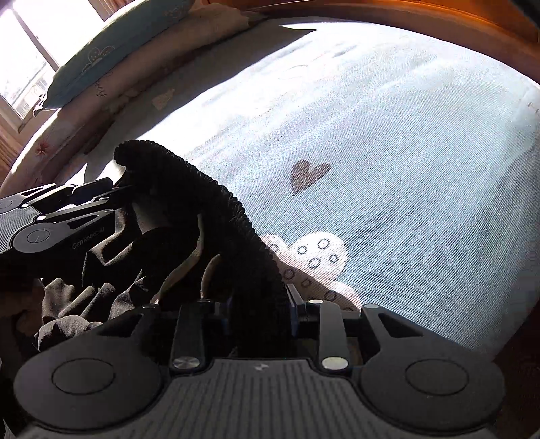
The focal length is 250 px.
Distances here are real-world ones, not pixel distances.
How far would I have to move to get from pixel x=263, y=124 to pixel x=437, y=67 in a straight line? Reply in plain English.
Answer: Measured in 3D, the distance from pixel x=263, y=124 to pixel x=437, y=67 is 27.6 cm.
Find the real distance, not the image one, between pixel x=67, y=181 and pixel x=131, y=101. Reply in plain English.
Answer: The vector from pixel x=67, y=181 to pixel x=131, y=101 has a length of 37.4 cm.
At what distance from the camera does pixel x=263, y=124 appear? Reply in plain English.
Answer: The range from the camera to pixel x=263, y=124 is 29.3 cm.
Which is closer to the camera if you compare pixel x=67, y=181 and pixel x=136, y=338? Reply in plain English.
Answer: For pixel x=67, y=181 versus pixel x=136, y=338, closer to the camera is pixel x=136, y=338.
